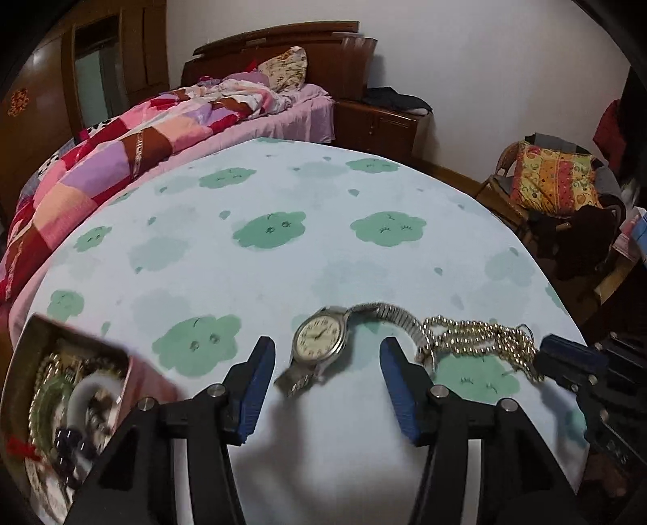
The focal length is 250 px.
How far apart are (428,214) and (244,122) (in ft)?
3.44

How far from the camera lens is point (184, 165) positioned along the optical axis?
292 mm

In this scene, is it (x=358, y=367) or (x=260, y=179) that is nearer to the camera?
(x=358, y=367)

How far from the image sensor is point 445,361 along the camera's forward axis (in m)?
0.14

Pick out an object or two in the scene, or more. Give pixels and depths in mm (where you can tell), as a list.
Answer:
- gold bead necklace (477, 339)
- open tin box (61, 384)
- cloud-print cloth (283, 182): 259 mm
- silver watch (320, 339): 136 mm

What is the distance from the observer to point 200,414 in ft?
0.20

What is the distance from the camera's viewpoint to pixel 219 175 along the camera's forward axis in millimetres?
271

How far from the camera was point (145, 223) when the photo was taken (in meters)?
0.21

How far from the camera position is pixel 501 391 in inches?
4.75

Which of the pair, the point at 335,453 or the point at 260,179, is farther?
the point at 260,179

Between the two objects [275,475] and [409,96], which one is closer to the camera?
[275,475]

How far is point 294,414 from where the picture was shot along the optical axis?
12.1 cm

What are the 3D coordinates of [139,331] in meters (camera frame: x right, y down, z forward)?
(-0.138, 0.039, 0.143)

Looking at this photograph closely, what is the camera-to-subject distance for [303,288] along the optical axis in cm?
17.6

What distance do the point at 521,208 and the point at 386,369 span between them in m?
0.94

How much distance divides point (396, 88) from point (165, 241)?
178.6 centimetres

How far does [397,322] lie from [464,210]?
16.6cm

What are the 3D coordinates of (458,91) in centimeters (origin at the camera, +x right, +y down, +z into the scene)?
(84.7, -120.1, 108.5)
